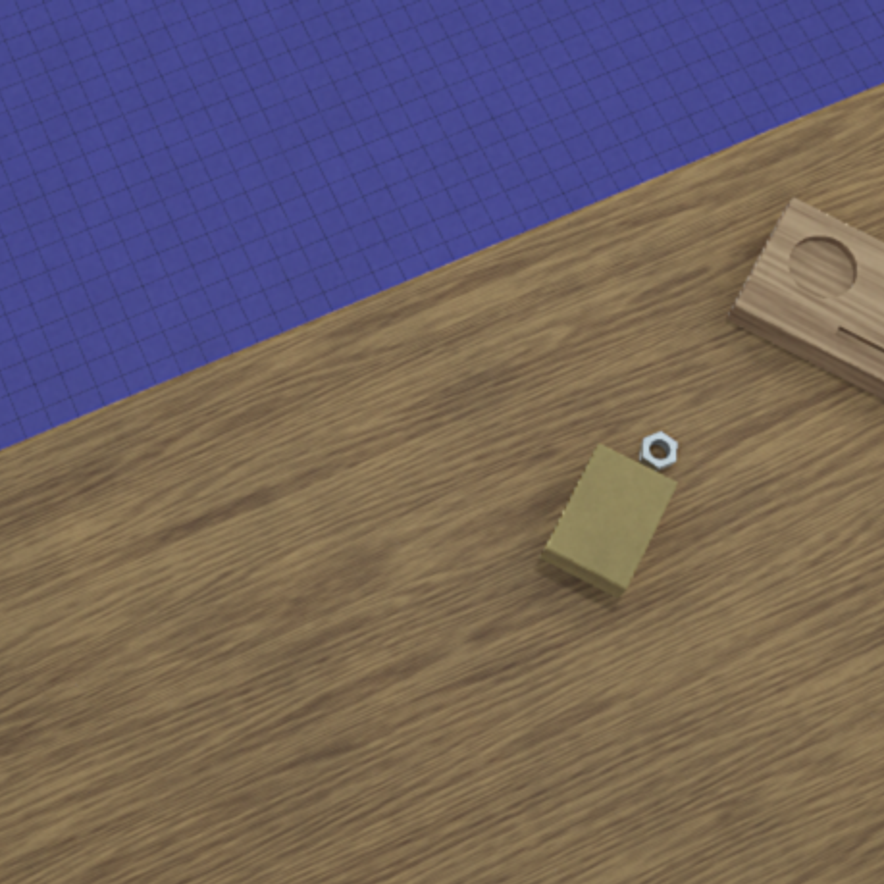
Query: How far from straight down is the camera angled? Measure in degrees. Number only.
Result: 19
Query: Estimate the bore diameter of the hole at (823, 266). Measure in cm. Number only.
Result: 3.5
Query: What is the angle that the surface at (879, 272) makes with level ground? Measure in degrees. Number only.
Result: 0
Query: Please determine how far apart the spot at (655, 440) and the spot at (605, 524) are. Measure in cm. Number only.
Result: 5.7
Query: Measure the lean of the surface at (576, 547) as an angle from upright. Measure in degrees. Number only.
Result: 89
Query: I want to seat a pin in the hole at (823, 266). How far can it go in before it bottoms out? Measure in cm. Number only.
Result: 0.6
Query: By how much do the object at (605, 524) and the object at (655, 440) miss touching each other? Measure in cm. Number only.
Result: 0.7
